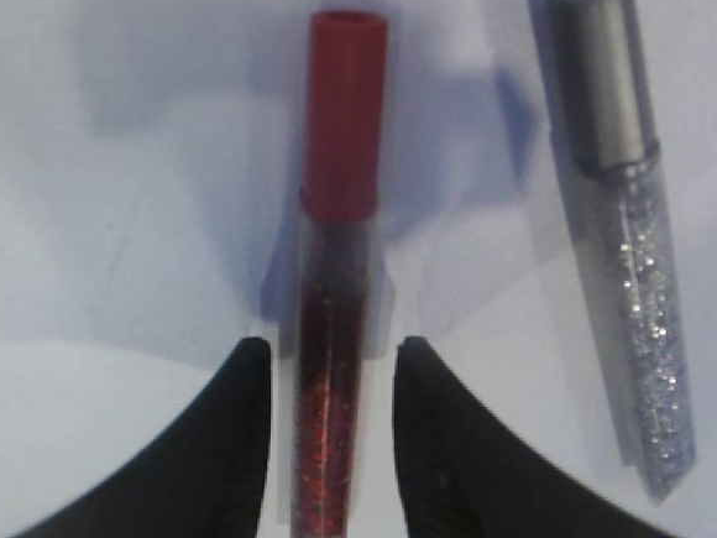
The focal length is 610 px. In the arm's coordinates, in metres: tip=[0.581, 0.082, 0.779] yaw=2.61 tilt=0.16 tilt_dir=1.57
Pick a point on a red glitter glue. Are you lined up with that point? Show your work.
Red glitter glue: pixel (333, 315)
Spot straight below the gripper: (333, 381)
Gap right in the picture ≈ 0.000 m
Gap up in the picture ≈ 0.016 m
Picture right, in the arm's axes = (cos(yaw), sin(yaw)) = (cos(2.61), sin(2.61)) = (-0.862, 0.507)
Picture up, in the arm's axes = (-sin(yaw), cos(yaw)) = (-0.507, -0.862)
Move = gap right × picture right + gap up × picture up = 0.000 × (-0.862, 0.507) + 0.016 × (-0.507, -0.862) = (-0.008, -0.014) m
New position = tip + move = (0.581, 0.082) + (-0.008, -0.014) = (0.573, 0.068) m
Distance to move = √((-0.008)² + (-0.014)²) = 0.016 m
Lined up (within 0.02 m)? 0.016 < 0.02, so yes
